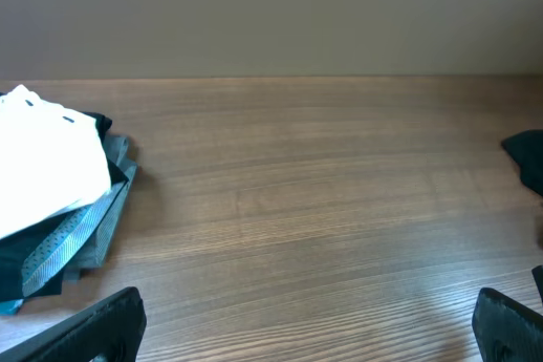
In this wrist-cam shot, is the white cloth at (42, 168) on the left or the right side of the fingers? Format: JSON

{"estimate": "left"}

how far do the fingers have to go forward to get to the white cloth
Measure in inches. No need to be exact. Format: JSON

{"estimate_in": 11}

